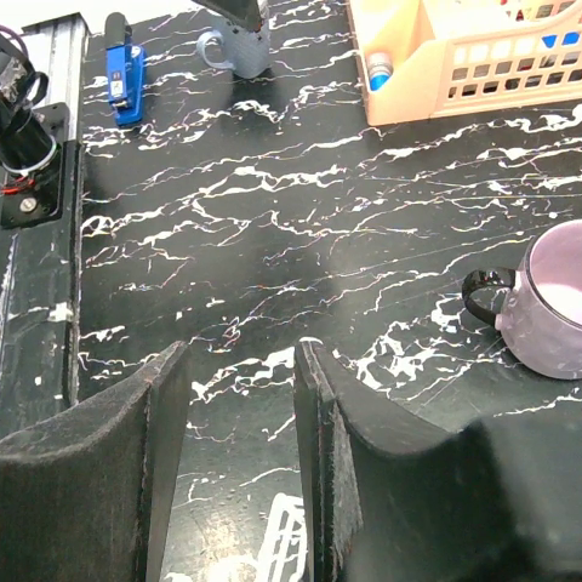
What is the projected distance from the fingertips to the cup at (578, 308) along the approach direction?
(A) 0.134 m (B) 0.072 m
A
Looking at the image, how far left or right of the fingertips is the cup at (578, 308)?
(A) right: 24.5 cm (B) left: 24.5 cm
A
